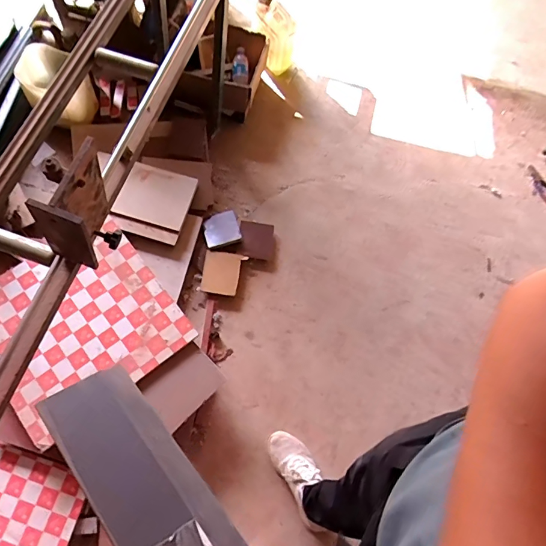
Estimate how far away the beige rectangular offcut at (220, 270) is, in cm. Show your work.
Edge pixels: (226, 252), (219, 295)
Physical span ≈ 15.3 cm
Apparent span = √((226 - 219)² + (295 - 252)²) = 44 px
Focal length ≈ 410 px
Depth = focal length · physical span / apparent span = 410 · 15.3 / 44 = 142.6 cm
